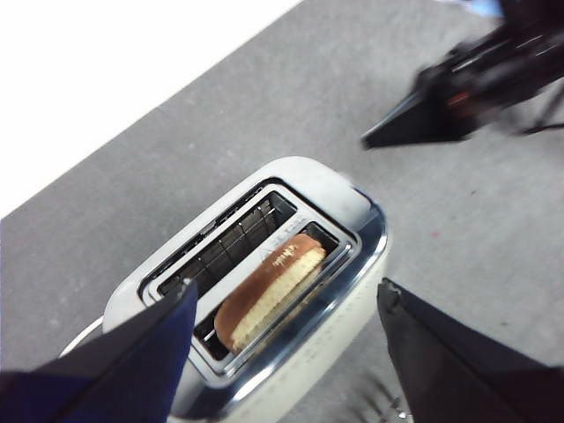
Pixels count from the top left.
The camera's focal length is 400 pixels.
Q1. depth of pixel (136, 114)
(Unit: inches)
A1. 28.9 inches

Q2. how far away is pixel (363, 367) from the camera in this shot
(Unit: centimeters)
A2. 46.2 centimeters

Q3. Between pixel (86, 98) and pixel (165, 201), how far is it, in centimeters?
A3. 21.3 centimeters

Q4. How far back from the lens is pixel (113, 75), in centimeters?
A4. 66.0 centimeters

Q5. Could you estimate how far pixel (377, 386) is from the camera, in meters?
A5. 0.449 meters

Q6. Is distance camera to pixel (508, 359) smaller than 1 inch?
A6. no

